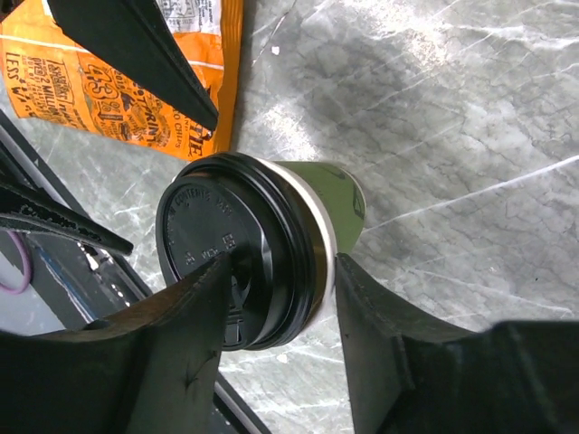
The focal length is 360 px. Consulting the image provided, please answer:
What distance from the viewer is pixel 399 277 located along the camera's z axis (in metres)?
0.245

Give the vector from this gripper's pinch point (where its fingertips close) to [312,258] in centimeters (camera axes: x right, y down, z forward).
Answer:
(1.2, -0.2, -1.0)

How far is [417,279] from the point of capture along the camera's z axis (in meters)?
0.240

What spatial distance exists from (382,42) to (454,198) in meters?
0.105

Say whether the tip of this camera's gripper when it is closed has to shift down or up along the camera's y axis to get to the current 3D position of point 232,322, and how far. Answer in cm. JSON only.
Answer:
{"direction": "down", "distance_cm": 2.6}

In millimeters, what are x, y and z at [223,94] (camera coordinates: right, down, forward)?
(-51, -85, 249)

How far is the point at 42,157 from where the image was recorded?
0.384 m

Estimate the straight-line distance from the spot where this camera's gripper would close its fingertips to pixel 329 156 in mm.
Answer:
116

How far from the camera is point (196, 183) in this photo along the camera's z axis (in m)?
0.145

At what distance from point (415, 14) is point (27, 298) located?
0.537 meters

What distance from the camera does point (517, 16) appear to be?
0.185 meters

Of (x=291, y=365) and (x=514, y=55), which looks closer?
(x=514, y=55)

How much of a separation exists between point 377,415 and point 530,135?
0.185 metres

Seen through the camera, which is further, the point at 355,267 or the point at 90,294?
the point at 90,294

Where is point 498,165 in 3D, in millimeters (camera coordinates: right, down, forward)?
(117, -28, 204)

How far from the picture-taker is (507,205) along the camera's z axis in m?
0.207

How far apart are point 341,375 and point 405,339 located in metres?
0.248

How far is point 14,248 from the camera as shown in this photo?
0.433 metres

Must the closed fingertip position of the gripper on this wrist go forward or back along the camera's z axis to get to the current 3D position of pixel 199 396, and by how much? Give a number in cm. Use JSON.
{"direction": "back", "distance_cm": 4.8}

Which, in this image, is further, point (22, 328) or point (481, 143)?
point (22, 328)

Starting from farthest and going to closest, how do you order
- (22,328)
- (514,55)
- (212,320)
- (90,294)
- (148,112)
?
(22,328), (90,294), (148,112), (514,55), (212,320)

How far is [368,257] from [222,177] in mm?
143

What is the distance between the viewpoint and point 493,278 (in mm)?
220

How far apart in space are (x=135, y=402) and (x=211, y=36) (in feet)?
0.795

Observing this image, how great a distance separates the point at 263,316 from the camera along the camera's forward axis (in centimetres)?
13.8

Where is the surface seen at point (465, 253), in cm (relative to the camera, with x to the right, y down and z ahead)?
(10.7, 2.4, 22.3)

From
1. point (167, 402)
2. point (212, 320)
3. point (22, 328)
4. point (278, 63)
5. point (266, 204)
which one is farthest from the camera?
point (22, 328)
